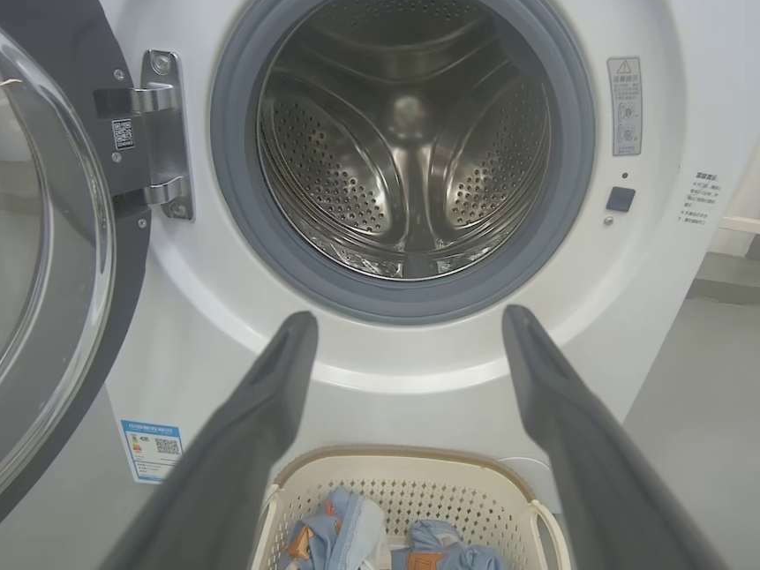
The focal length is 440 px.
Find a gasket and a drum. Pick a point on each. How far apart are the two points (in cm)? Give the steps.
Gasket: at (245, 200), depth ≈ 39.4 cm
Drum: at (404, 129), depth ≈ 40.1 cm
Offset in the image plane ≈ 15.9 cm
Depth offset = 40.1 - 39.4 = 0.7 cm
Total distance = sqrt(offset in the image plane^2 + depth offset^2) = sqrt(15.9^2 + 0.7^2) = 15.9 cm
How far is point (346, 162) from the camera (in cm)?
41.2
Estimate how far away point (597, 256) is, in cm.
43.1
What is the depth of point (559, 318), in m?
0.459
